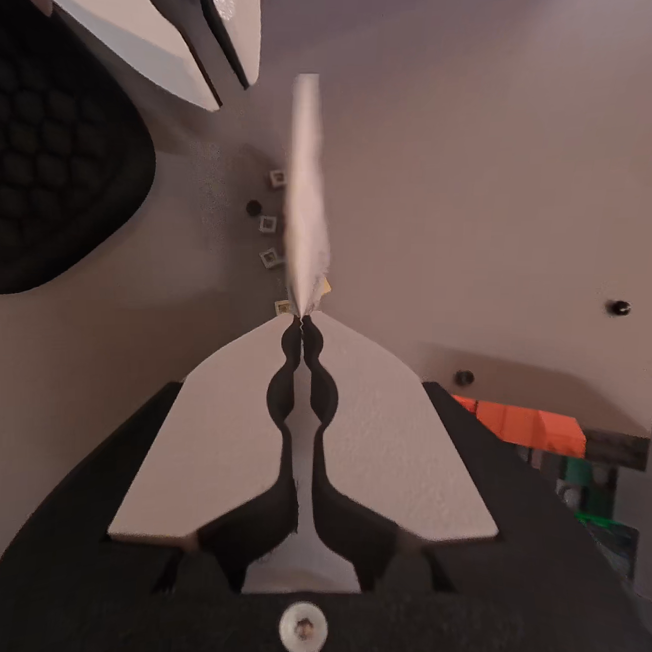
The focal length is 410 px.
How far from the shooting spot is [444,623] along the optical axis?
49 mm

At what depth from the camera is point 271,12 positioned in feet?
0.756

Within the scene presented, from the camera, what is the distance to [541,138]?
0.752ft

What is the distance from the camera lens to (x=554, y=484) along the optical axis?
131mm

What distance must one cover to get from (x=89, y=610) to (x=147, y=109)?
0.233 m

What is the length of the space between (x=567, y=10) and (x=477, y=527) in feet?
0.965

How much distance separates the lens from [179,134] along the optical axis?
21.5cm

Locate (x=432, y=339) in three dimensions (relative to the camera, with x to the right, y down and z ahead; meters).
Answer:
(0.053, 0.007, 0.208)

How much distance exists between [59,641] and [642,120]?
0.315m

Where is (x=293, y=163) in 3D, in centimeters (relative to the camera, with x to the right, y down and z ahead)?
(-1.1, -5.2, 13.3)

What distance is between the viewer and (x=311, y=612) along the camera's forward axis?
5.0cm

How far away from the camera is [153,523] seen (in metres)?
0.063

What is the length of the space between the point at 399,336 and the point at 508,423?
0.205ft

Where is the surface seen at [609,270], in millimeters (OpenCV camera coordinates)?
(146, -28, 220)

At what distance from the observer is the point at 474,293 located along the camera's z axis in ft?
0.698

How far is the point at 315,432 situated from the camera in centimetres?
19.5

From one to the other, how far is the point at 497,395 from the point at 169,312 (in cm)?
16.9
